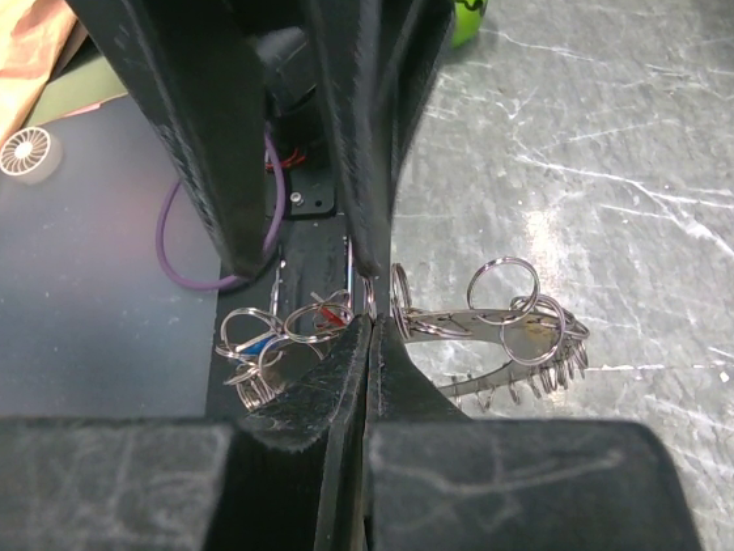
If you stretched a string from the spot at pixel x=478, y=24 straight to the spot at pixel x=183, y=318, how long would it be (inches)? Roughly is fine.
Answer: They're about 16 in apart.
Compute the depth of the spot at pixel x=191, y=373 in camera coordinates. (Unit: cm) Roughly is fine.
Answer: 45 cm.
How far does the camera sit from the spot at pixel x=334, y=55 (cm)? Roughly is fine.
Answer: About 10 cm.
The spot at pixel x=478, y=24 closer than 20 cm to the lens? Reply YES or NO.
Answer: NO.
